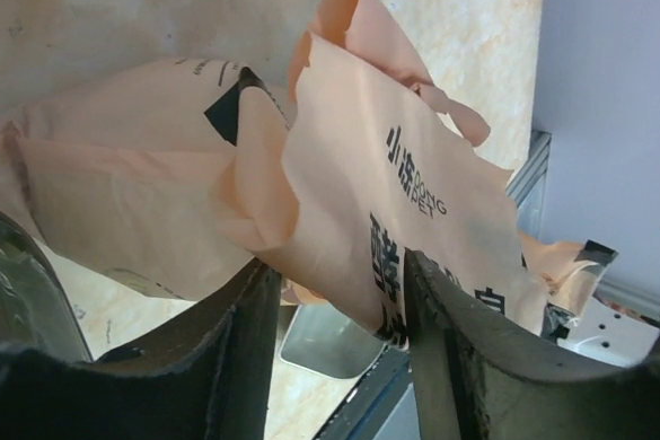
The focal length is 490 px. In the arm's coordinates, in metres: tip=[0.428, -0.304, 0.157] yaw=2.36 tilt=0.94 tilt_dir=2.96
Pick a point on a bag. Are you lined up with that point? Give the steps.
Bag: pixel (166, 172)
Going straight down, the gripper lands at: (342, 263)
Error right in the image ≈ -0.027 m
Error up in the image ≈ 0.026 m
Image right, in the arm's axes = (cos(yaw), sin(yaw)) = (cos(2.36), sin(2.36)) = (-0.710, 0.704)
Image up, in the arm's axes = (-sin(yaw), cos(yaw)) = (-0.704, -0.710)
Move = error right * image right + error up * image up = -0.027 * (-0.710, 0.704) + 0.026 * (-0.704, -0.710) = (0.001, -0.037) m
New position = tip + move = (0.428, -0.304) + (0.001, -0.037) = (0.429, -0.341) m
Length of the move = sqrt(0.001^2 + (-0.037)^2) = 0.037 m
Lined up (within 0.02 m)? 0.037 >= 0.02, so no
